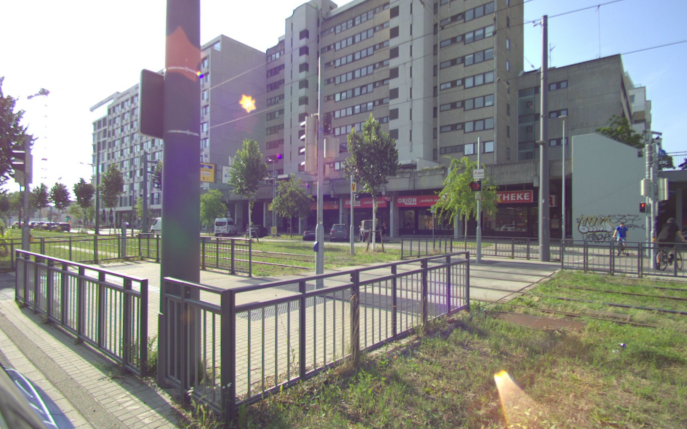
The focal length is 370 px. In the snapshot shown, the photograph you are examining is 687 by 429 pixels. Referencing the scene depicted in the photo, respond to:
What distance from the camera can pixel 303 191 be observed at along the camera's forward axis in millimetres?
40625

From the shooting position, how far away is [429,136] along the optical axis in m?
49.8

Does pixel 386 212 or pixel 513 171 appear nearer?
pixel 513 171

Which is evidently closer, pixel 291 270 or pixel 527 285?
pixel 527 285

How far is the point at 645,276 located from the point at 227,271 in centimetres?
1125

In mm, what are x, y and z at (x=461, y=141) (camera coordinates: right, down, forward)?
(14905, -8993, 47477)

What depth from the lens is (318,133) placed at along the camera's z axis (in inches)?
285

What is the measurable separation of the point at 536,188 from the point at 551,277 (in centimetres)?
2989

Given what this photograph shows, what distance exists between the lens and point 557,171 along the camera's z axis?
98.5 ft

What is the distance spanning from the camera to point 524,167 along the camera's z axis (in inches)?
1208

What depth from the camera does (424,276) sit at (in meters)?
10.1

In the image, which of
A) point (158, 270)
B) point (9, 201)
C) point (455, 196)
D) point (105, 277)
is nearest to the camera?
point (105, 277)

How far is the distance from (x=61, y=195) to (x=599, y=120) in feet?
225

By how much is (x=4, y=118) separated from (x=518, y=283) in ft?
63.8

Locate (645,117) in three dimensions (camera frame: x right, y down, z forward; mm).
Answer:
(56895, -17836, 71689)

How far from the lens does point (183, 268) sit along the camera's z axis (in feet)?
36.3

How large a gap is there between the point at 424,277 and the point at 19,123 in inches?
704

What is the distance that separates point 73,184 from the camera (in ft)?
140

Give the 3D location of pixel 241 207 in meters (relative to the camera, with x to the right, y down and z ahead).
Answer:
(-16.37, -1.07, 59.55)

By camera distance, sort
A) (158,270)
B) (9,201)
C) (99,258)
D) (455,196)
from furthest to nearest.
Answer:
(9,201), (455,196), (99,258), (158,270)

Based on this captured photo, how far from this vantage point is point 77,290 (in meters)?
7.69

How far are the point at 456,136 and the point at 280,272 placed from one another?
41.9 metres
